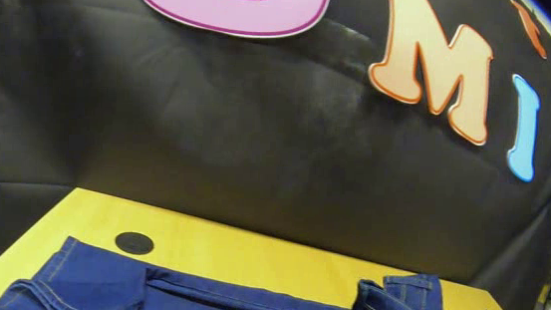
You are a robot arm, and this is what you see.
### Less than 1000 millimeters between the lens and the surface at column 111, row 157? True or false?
true

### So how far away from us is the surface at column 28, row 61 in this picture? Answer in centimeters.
Depth: 38.7 centimeters.

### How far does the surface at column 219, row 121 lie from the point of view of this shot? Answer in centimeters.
Roughly 48.8 centimeters from the viewpoint.

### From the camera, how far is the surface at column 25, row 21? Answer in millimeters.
Depth: 365 millimeters.

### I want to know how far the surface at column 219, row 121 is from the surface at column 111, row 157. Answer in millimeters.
The distance is about 193 millimeters.

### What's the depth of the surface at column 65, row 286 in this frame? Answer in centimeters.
The camera is 24.9 centimeters from the surface at column 65, row 286.

